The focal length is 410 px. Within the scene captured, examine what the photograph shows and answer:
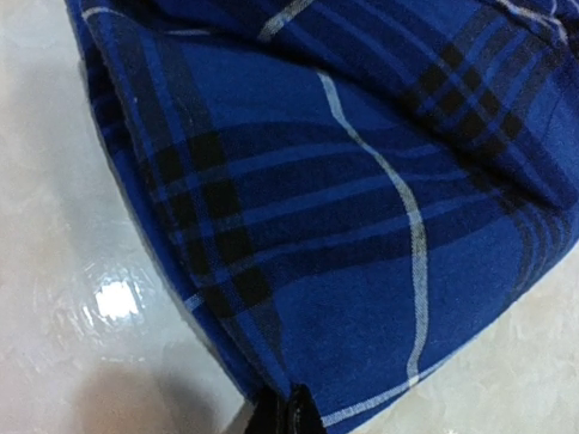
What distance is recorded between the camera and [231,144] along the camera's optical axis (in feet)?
0.275

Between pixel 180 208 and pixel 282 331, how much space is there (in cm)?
3.4

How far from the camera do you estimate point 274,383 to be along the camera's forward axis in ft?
0.274

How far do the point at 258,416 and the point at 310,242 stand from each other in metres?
0.039

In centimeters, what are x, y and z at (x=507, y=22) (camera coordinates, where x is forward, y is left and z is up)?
(10.2, -6.7, 5.8)

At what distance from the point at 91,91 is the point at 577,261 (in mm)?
236

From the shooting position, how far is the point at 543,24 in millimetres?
102

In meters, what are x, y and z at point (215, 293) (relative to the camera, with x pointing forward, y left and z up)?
(0.083, 0.015, -0.016)

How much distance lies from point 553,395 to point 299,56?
0.171 m

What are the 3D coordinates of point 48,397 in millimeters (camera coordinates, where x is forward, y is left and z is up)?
(83, 59, -46)

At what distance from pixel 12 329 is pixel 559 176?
0.160 m

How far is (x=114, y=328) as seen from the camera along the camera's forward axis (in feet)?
0.314

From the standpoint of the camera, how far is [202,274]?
8.3cm

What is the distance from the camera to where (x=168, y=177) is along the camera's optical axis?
0.274 feet

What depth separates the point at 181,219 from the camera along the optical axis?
0.274 ft

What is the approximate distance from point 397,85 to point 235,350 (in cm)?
7.9

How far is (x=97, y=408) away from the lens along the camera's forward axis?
0.087m

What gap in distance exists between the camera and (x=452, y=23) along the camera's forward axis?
9.8 cm

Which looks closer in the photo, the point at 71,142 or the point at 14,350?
the point at 14,350
